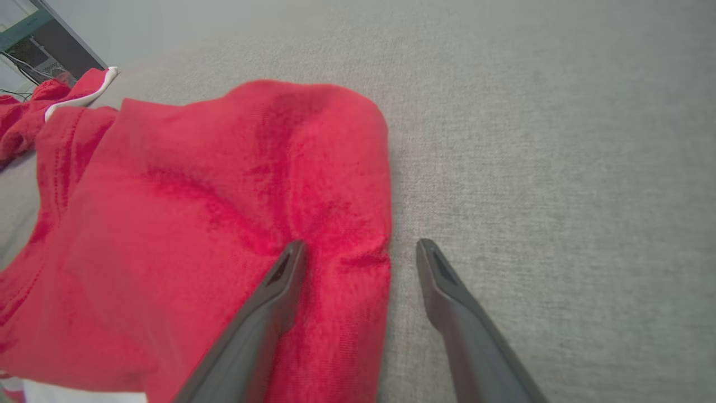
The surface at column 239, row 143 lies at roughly 10.8 centimeters from the camera.
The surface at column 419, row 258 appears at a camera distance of 9.8 centimeters.
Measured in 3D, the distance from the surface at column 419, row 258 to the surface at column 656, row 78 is 13.7 centimeters.
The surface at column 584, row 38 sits 14.6 centimeters from the camera.
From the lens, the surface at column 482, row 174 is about 11.6 centimeters away.
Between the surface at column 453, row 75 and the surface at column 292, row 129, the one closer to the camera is the surface at column 292, row 129.
